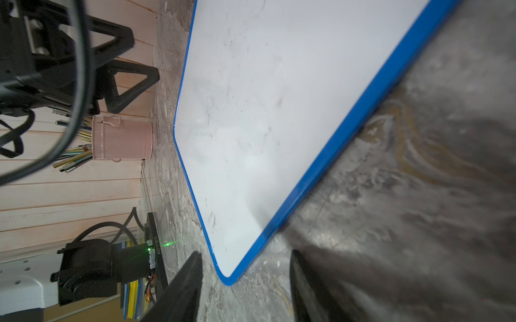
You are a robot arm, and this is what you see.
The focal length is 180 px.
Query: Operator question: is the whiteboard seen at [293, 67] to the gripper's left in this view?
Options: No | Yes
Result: No
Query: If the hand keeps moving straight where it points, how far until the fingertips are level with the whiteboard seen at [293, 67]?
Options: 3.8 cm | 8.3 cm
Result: 3.8 cm
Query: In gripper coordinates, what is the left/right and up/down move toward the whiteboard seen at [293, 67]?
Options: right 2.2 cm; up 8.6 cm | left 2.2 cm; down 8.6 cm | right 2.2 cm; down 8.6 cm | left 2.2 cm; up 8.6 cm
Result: right 2.2 cm; up 8.6 cm
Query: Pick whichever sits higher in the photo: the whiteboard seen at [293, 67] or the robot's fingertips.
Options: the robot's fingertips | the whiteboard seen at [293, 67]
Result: the whiteboard seen at [293, 67]
